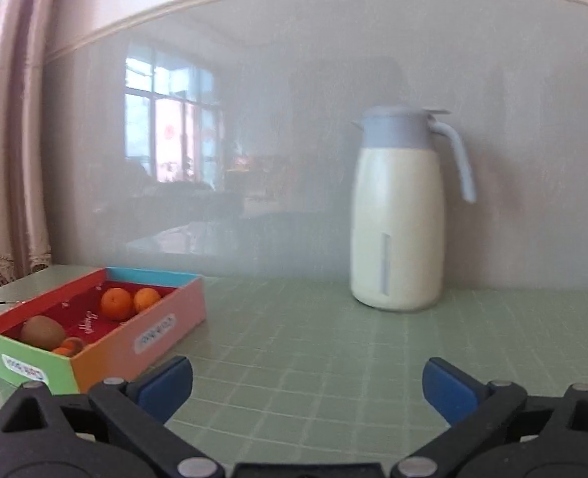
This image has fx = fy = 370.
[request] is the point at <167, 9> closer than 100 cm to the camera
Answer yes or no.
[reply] Yes
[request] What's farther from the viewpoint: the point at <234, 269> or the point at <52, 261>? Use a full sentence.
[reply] Seen from the camera, of the point at <234, 269> and the point at <52, 261> the further one is the point at <52, 261>.
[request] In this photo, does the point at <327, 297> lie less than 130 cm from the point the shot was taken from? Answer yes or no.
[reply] Yes
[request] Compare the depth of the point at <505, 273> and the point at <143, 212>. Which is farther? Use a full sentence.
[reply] Seen from the camera, of the point at <505, 273> and the point at <143, 212> the further one is the point at <143, 212>.
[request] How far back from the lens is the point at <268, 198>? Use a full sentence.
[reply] Measured from the camera, the point at <268, 198> is 64.7 cm away.
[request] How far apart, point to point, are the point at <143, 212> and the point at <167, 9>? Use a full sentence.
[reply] The Euclidean distance from the point at <143, 212> to the point at <167, 9> measures 43.6 cm.
